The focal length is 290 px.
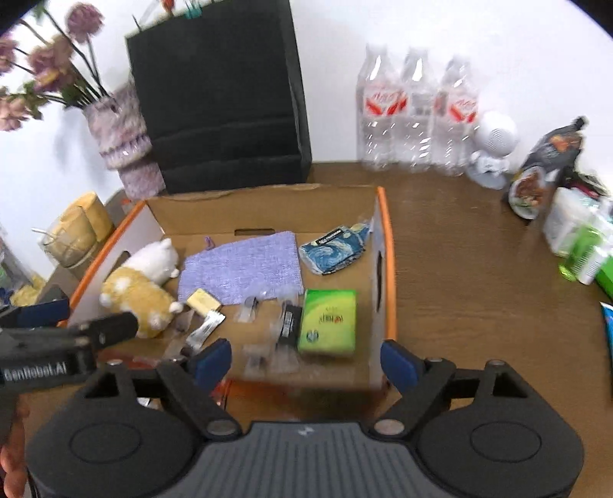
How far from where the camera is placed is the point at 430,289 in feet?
0.949

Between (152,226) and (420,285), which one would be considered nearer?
(420,285)

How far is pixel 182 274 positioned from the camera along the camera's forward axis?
0.318 m

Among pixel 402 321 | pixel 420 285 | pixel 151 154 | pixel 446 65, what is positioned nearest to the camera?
pixel 402 321

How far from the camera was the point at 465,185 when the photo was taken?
1.380ft

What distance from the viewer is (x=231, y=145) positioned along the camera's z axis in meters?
0.395

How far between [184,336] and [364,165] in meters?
0.412

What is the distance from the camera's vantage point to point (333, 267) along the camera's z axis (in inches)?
12.27

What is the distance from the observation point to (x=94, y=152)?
0.526m

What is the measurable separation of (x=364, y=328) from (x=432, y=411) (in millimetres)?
202

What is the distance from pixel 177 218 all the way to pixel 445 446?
411 mm

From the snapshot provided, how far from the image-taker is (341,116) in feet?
1.464

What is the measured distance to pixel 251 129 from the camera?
0.373 meters

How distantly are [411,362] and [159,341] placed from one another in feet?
0.885

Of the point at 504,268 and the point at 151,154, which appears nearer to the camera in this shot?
the point at 504,268

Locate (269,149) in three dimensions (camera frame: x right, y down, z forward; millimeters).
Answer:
(-57, -189, 396)

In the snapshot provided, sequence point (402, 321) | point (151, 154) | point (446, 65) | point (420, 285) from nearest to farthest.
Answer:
1. point (402, 321)
2. point (420, 285)
3. point (446, 65)
4. point (151, 154)

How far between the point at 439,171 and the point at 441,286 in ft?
0.915

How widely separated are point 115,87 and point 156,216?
0.944 ft

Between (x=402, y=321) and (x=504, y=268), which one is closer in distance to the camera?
(x=402, y=321)

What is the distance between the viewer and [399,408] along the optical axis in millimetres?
63

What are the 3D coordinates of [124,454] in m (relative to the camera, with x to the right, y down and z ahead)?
(-0.036, 0.035, 0.039)

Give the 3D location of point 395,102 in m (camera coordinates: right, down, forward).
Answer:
(0.137, -0.269, 0.366)
